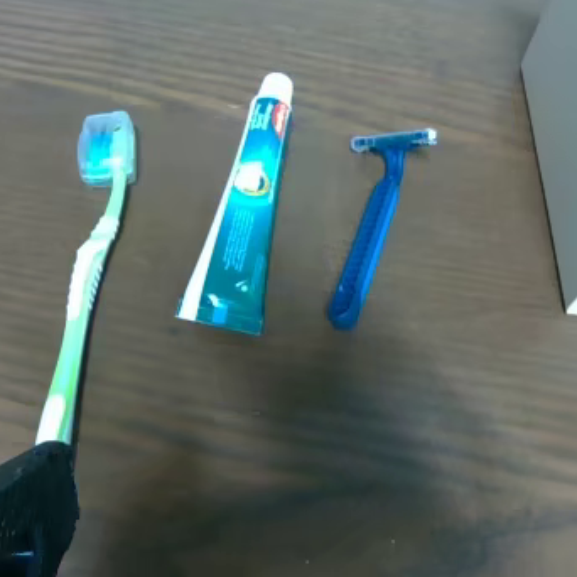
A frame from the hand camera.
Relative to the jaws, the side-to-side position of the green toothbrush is 0.10 m to the left.
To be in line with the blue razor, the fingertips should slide 0.04 m to the right.
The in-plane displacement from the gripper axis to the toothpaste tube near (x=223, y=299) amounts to 0.04 m to the left and 0.03 m down.
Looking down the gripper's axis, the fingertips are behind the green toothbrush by 0.19 m.
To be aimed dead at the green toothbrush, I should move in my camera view up.
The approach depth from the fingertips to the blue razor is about 0.22 m.
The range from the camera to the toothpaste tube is 0.22 m.
